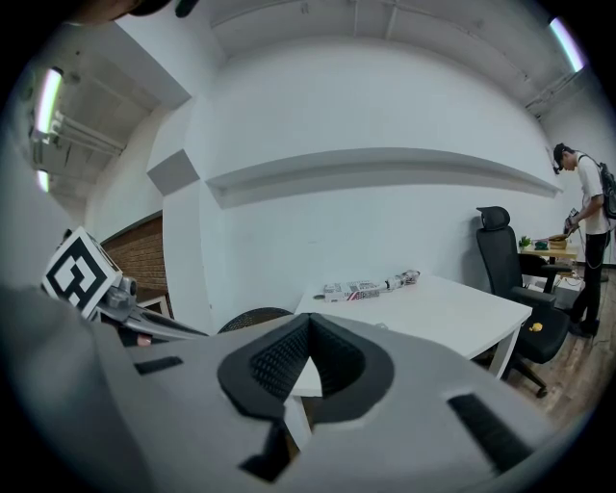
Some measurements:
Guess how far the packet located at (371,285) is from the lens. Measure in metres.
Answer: I'd say 0.695 metres.
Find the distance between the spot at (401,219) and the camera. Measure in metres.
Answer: It's about 0.764 metres away.
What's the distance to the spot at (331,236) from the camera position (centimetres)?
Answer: The depth is 81.4 centimetres.
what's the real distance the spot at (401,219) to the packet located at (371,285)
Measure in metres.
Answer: About 0.431 metres.
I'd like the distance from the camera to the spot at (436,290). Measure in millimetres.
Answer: I'd say 539 millimetres.
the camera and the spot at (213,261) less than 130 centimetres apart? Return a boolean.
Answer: true
